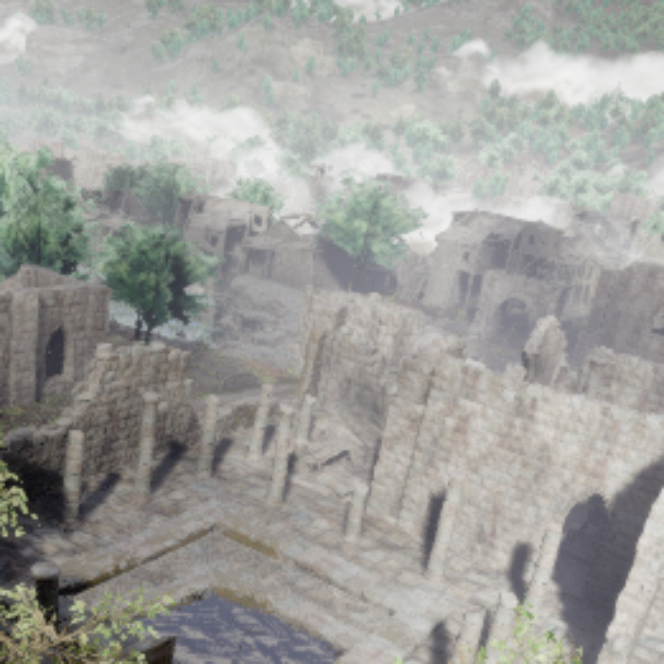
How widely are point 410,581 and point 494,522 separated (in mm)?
4194

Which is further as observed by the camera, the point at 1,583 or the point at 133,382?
the point at 133,382

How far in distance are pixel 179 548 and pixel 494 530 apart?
11.3m

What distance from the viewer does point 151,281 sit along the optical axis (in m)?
52.2

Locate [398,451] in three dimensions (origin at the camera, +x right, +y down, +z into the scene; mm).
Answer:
(2496, 4593, 30362)

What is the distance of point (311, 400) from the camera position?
38125mm

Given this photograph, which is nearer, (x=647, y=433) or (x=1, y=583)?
(x=1, y=583)

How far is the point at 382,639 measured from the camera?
73.0ft

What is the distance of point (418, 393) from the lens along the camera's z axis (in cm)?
2963

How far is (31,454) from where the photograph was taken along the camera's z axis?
27641 mm

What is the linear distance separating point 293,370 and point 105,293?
595 inches

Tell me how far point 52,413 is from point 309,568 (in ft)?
69.1

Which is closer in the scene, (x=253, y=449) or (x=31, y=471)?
(x=31, y=471)

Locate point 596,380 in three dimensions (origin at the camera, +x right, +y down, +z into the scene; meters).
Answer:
(11.57, 2.25, 35.69)

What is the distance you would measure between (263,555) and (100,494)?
262 inches

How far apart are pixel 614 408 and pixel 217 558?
14046 mm

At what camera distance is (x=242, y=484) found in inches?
1268

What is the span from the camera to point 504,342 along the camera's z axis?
3141 inches

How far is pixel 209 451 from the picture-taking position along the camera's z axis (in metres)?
31.9

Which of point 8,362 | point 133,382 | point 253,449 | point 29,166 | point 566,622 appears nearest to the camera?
point 566,622

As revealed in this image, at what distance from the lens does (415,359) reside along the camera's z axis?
29.8 meters

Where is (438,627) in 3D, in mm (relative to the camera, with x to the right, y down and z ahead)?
(3291, 9089, 23952)

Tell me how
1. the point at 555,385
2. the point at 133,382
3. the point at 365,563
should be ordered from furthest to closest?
the point at 555,385, the point at 133,382, the point at 365,563
